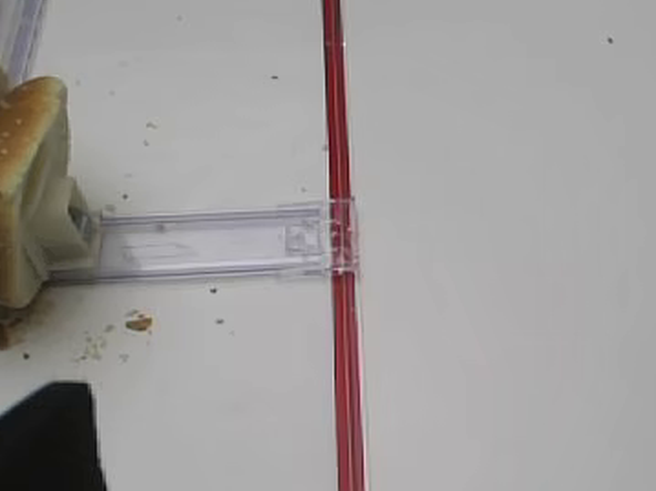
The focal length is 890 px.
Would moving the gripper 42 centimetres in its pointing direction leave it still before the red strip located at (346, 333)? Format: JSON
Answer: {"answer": false}
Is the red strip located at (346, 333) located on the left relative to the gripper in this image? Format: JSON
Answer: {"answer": true}
